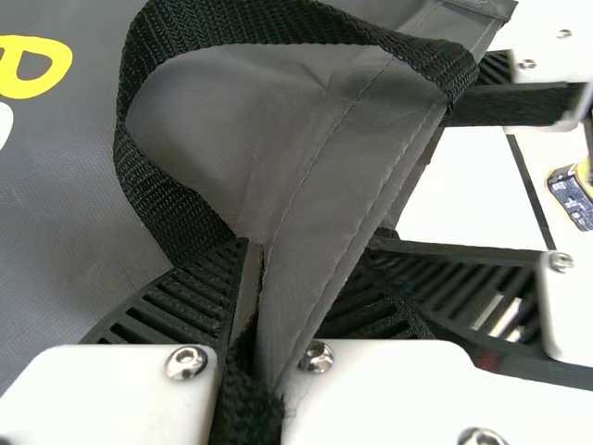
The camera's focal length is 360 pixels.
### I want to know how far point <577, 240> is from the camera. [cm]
The camera is 46.0 cm from point <577, 240>.

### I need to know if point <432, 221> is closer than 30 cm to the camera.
no

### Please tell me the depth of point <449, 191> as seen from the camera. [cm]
43.5 cm, roughly.

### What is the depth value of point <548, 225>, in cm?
Somewhere near 46.1 cm.

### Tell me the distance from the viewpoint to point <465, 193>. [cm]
That's 44.0 cm.

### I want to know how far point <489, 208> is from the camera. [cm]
44.2 cm.

